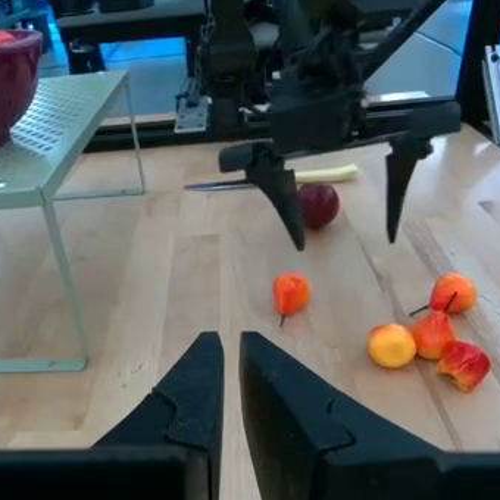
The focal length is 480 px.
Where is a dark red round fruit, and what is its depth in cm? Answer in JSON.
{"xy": [319, 202], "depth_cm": 48.3}
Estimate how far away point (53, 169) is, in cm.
31.2
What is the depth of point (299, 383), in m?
0.078
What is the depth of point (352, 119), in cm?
34.1
